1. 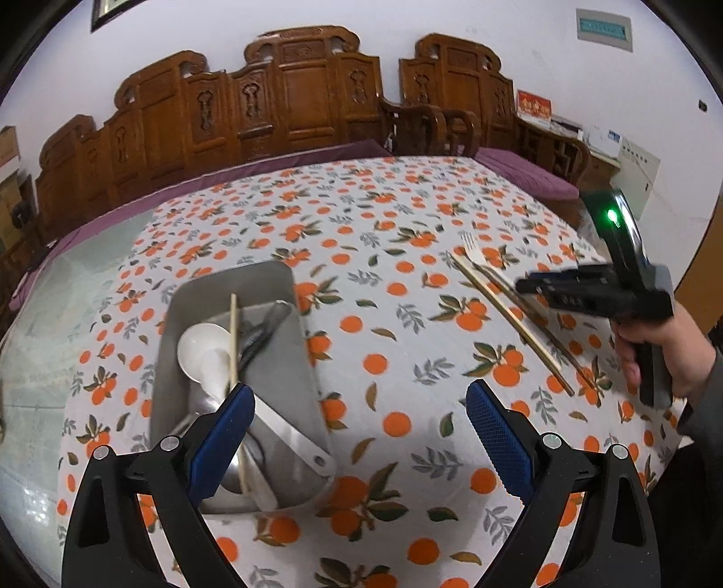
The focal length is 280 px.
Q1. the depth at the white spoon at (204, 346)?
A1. 214 mm

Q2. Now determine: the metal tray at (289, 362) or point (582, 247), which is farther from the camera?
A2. point (582, 247)

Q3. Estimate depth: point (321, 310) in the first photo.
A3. 278 mm

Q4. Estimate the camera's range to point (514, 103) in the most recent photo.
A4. 1096 mm

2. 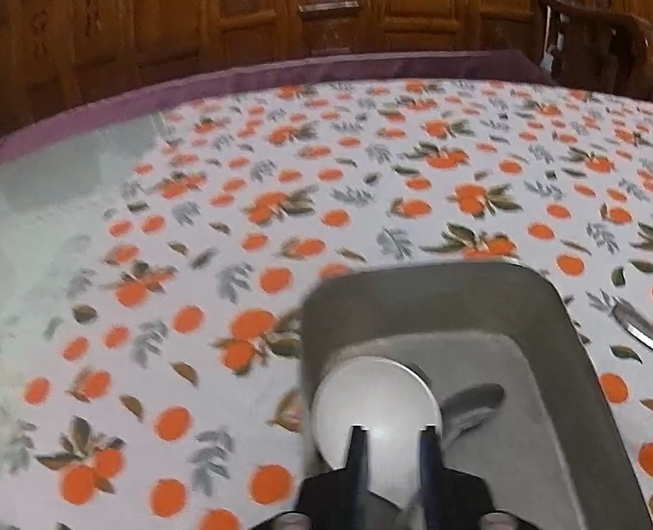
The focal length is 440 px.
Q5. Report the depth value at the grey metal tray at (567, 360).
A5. 174 mm

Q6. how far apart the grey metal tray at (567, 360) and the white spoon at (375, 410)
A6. 92 mm

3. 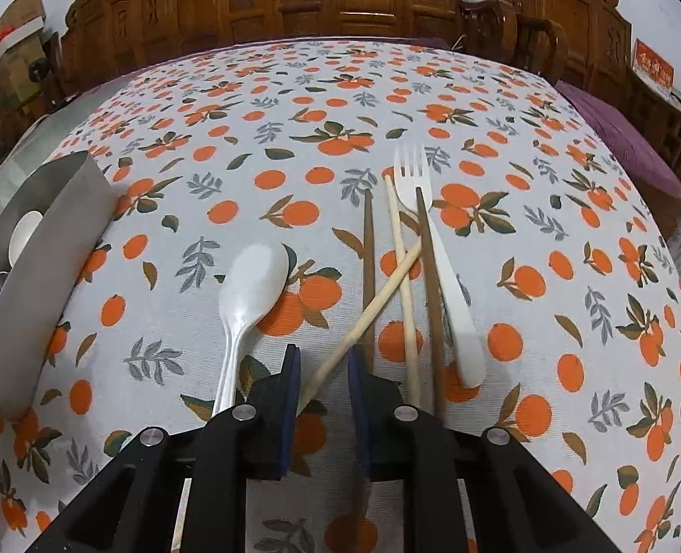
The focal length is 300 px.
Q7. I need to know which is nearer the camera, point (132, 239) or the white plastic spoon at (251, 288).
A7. the white plastic spoon at (251, 288)

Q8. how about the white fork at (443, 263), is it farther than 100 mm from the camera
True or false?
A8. true

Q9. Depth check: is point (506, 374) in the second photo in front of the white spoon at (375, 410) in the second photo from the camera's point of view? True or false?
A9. false

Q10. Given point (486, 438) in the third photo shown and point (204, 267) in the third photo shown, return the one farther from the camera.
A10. point (204, 267) in the third photo shown

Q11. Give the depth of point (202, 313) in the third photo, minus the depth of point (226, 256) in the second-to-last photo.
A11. -172 mm

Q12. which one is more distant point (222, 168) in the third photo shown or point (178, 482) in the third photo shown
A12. point (222, 168) in the third photo shown

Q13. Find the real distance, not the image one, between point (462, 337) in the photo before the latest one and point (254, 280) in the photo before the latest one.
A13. 141 mm

